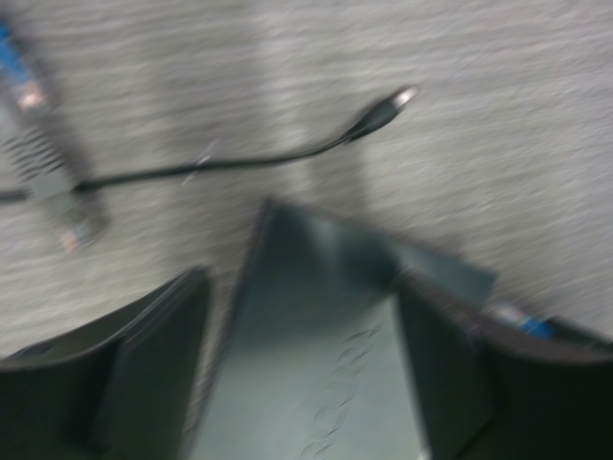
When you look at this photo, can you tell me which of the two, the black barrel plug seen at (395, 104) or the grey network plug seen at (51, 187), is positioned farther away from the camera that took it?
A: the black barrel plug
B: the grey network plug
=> A: the black barrel plug
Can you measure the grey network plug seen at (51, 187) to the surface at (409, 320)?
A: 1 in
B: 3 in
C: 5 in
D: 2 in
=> C: 5 in
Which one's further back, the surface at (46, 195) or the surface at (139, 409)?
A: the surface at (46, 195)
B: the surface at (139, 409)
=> A: the surface at (46, 195)
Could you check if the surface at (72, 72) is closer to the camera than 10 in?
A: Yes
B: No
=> A: Yes
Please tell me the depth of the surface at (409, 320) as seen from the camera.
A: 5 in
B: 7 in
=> A: 5 in
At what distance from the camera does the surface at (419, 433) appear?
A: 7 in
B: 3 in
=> A: 7 in
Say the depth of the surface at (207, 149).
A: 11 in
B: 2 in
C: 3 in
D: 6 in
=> D: 6 in
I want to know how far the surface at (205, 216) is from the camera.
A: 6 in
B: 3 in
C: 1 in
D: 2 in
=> A: 6 in
